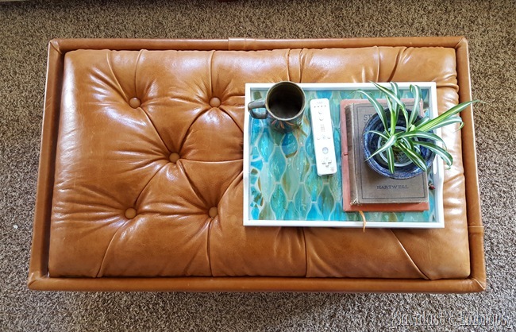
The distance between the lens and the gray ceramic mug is 85.5 centimeters.
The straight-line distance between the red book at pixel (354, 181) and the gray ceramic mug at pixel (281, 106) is 19.3 centimeters.
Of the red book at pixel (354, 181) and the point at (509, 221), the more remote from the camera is the point at (509, 221).
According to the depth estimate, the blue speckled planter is 79.7 centimeters from the camera.
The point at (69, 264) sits 88.8 centimeters from the camera.
